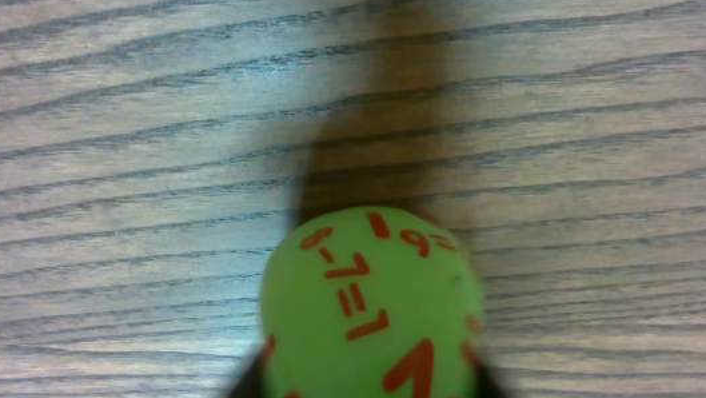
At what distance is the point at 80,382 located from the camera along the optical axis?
0.141m

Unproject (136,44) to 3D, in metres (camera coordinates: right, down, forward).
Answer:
(-0.049, -0.035, 0.099)

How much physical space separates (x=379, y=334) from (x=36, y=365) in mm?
125

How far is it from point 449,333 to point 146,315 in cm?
9.4

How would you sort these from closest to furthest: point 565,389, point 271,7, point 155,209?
1. point 271,7
2. point 155,209
3. point 565,389

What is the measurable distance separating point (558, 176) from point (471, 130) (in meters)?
0.027

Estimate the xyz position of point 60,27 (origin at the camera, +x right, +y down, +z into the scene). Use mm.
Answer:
(-65, -38, 97)

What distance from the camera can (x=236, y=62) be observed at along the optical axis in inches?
3.92

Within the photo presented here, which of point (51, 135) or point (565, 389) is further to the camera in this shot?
point (565, 389)

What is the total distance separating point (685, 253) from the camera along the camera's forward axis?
0.118 meters

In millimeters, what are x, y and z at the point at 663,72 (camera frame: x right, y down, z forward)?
(74, -30, 99)

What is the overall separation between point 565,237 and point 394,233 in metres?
0.053

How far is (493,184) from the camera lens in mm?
111

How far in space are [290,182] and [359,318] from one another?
47 mm

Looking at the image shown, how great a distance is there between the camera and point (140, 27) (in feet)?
0.318

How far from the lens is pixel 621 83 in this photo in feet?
0.328

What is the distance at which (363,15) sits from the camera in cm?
9.5

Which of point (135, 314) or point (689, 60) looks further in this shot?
point (135, 314)

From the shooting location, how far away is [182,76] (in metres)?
0.101

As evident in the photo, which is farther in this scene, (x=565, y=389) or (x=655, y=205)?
(x=565, y=389)

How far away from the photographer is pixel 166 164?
11.0cm

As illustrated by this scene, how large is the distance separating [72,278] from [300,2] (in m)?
0.099

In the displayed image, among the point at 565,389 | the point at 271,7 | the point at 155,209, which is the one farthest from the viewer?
the point at 565,389
